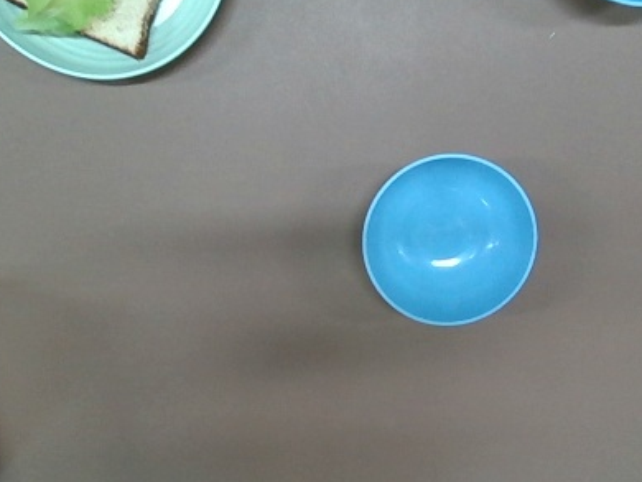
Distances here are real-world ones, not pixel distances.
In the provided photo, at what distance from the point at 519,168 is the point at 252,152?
0.217 m

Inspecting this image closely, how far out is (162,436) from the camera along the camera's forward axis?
582mm

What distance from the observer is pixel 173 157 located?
52.7 cm

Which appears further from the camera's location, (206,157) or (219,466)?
(219,466)

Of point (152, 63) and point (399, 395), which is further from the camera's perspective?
point (399, 395)

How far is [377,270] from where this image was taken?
50.9cm

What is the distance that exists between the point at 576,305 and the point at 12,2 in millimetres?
504

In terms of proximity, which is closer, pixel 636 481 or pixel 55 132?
pixel 55 132

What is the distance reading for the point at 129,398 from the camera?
1.888ft

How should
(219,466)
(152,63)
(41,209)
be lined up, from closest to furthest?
1. (152,63)
2. (41,209)
3. (219,466)

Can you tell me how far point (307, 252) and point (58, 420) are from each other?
0.273 metres

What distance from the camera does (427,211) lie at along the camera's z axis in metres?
0.520

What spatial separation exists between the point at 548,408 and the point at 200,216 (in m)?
0.354

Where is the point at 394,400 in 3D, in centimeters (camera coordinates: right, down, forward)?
(6.6, 14.4, 56.5)

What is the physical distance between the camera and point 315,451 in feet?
1.902

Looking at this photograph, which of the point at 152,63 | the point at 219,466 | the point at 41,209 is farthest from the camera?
the point at 219,466

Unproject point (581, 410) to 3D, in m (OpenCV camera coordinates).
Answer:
(0.240, 0.156, 0.561)

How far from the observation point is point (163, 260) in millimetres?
546

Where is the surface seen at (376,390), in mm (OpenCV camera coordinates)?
(50, 135, 564)

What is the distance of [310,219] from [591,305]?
0.840 feet

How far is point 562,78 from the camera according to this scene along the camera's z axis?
0.500 m

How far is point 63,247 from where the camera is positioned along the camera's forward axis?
54.7 cm

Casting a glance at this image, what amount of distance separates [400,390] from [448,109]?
0.247m
